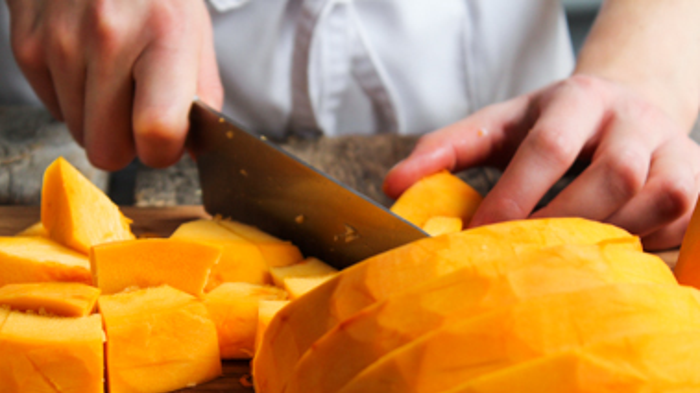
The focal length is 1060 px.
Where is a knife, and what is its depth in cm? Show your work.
Position in the image: (287, 194)
Endpoints: (187, 139), (392, 248)
Span in the image = sqrt((392 - 187)^2 + (248 - 139)^2) = 232 px
Actual span: about 12.1 cm
Distance from the camera = focal length * actual span / span in the image = 1060 * 12.1 / 232 = 55.3 cm
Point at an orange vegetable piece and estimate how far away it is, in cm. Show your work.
Position in the image: (154, 264)
Endpoints: (91, 266), (218, 259)
Span in the image = sqrt((218 - 91)^2 + (266 - 259)^2) = 127 px
Actual span: about 6.0 cm
Distance from the camera = focal length * actual span / span in the image = 1060 * 6.0 / 127 = 50.1 cm
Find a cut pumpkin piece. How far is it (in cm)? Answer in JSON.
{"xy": [440, 310], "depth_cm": 38.7}
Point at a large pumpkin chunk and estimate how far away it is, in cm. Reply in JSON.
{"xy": [21, 261], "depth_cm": 50.1}
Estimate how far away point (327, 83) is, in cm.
71.9
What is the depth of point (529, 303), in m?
0.38
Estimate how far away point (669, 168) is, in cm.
58.5
